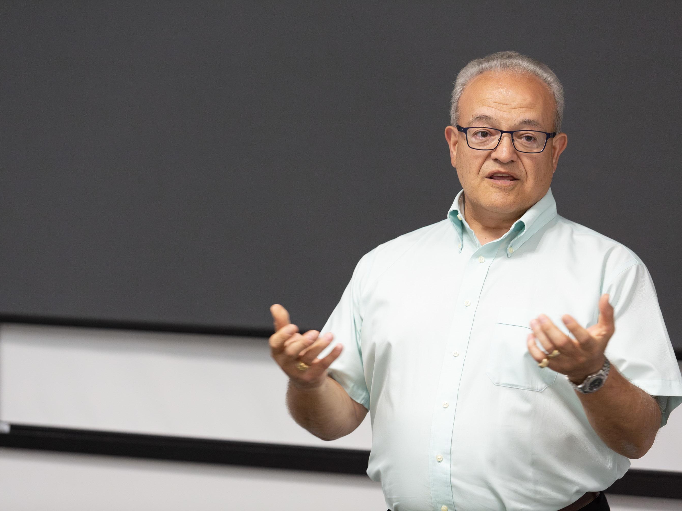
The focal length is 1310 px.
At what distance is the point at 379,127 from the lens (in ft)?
14.9

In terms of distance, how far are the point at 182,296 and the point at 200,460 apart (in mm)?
602

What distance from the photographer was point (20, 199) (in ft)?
16.2

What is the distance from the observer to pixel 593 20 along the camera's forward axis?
4.27m

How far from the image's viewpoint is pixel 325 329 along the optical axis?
3101mm

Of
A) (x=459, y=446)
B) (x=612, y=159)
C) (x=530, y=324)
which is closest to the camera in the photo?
(x=530, y=324)

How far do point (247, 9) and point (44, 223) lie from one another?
112 cm

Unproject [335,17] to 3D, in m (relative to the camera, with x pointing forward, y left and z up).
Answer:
(4.56, 0.02, 0.83)

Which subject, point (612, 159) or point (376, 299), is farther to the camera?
point (612, 159)

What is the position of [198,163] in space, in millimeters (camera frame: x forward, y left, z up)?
(4714, 511, 331)

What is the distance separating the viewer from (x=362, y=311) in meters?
2.96

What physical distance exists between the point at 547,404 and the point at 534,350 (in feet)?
1.44

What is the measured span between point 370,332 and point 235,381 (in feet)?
6.49

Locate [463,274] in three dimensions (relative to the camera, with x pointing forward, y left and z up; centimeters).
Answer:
(275, -26, -4)

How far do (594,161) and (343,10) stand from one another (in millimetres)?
1015

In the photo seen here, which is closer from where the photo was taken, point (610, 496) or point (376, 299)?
point (376, 299)

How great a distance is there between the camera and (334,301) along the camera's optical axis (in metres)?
4.57

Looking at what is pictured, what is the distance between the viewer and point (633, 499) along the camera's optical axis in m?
4.33

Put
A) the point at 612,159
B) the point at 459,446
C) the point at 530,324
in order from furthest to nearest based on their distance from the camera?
the point at 612,159
the point at 459,446
the point at 530,324

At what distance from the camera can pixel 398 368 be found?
2.71 meters

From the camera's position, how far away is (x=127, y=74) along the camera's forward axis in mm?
4798

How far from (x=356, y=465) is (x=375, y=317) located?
5.97 feet
